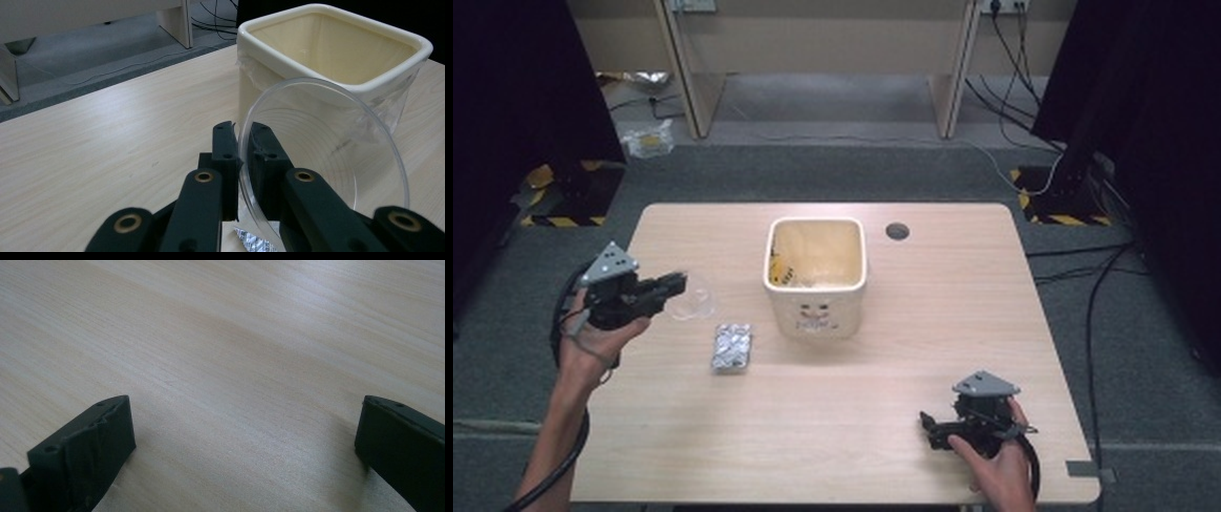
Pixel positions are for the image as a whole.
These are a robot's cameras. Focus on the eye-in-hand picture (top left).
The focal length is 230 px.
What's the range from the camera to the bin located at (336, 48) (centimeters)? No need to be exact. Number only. 32
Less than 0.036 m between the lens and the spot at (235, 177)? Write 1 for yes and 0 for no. 0
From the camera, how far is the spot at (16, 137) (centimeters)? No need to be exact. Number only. 33
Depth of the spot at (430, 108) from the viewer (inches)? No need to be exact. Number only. 15
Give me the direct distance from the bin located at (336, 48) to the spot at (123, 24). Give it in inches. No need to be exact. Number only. 90
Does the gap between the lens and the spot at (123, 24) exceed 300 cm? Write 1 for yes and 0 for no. 0
